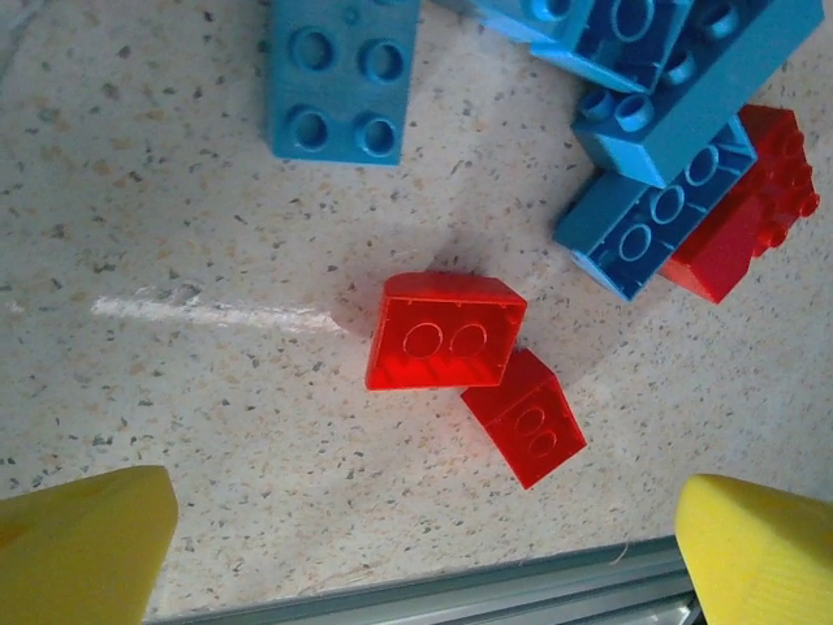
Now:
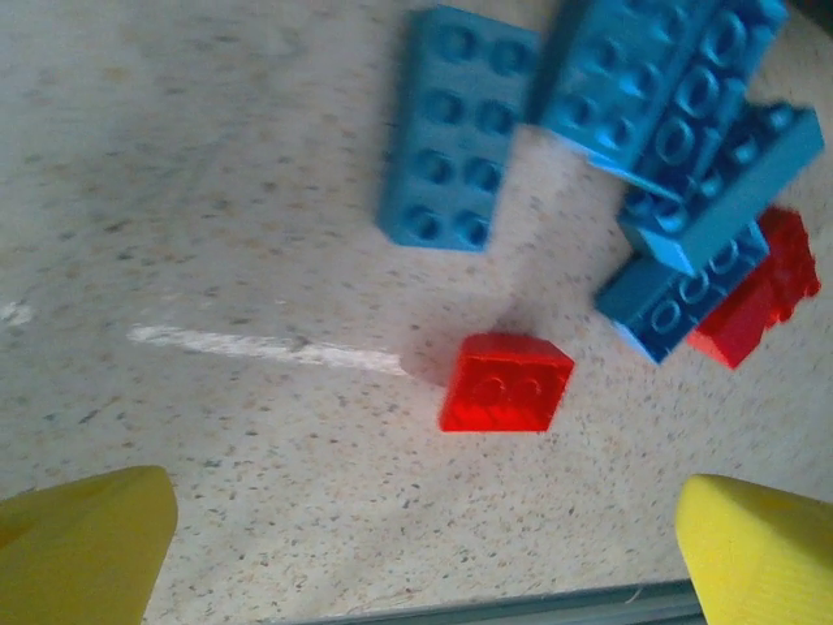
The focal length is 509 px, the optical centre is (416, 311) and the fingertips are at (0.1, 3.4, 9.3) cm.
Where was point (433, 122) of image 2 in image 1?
out of view
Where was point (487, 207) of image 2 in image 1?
[394, 106]
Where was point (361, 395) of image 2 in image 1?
[276, 352]
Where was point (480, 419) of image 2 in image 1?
[417, 374]
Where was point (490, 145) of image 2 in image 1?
[390, 20]
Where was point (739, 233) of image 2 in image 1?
[719, 134]
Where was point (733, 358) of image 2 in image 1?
[717, 291]
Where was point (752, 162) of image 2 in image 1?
[732, 36]
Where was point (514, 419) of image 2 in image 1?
[460, 372]
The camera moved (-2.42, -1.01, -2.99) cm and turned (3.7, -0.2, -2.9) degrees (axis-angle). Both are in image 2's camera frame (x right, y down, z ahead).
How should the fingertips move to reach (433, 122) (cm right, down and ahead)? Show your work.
Match in image 1: out of view, so can't triangulate
Estimated depth ≈ 13.5 cm
Right of the camera = (x − centre x) × depth / focal length = (433 − 416) × 13.5 / 509 = 0.5 cm
Down from the camera = (y − centre y) × depth / focal length = (122 − 311) × 13.5 / 509 = -5.0 cm
Offset = (right, down, depth) − fingertips = (0.5, -5.0, 13.5) − (0.1, 3.4, 9.3) = (0.4, -8.4, 4.2) cm
Between the fingers? no
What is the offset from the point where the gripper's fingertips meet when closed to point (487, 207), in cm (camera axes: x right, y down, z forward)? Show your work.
Match in image 1: (394, 106)
Lens distortion: small
Without the rotation = (394, 106) rotated by (-3.7, 0.2, 2.9) degrees = (406, 143)
Disparity in x = 406 − 487 = -81 px
Pixels from centre = 406 − 416 = -10 px
Depth = (focal length × move right − pixels from centre × move ahead) / disparity = (509 × (-2.42) − (-10) × (-2.99)) / (-81) = (-1231.78 − 29.9) / (-81) = -1261.68 / (-81) = 15.6 cm
Right of the camera = (x − centre x) × depth / focal length = (487 − 416) × 15.6 / 509 = 2.2 cm
Down from the camera = (y − centre y) × depth / focal length = (207 − 311) × 15.6 / 509 = -3.2 cm
Offset = (right, down, depth) − fingertips = (2.2, -3.2, 15.6) − (0.1, 3.4, 9.3) = (2.1, -6.6, 6.3) cm
Between the fingers? no
